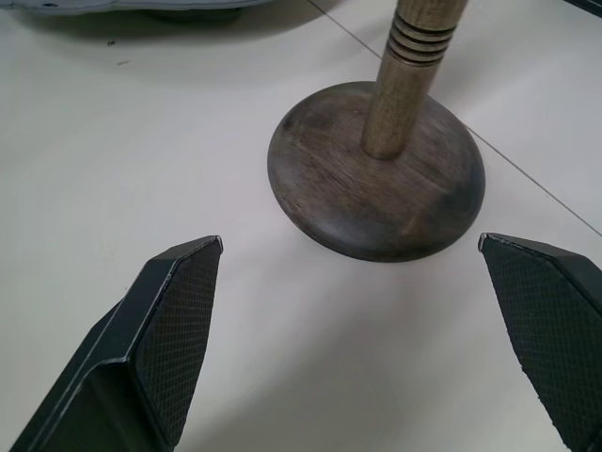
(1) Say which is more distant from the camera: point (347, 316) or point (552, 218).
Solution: point (552, 218)
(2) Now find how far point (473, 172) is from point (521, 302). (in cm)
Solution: 14.3
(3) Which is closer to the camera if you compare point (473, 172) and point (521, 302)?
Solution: point (521, 302)
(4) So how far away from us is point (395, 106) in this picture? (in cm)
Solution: 17.1
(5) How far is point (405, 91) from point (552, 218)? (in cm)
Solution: 12.1
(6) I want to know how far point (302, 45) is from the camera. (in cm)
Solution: 26.5
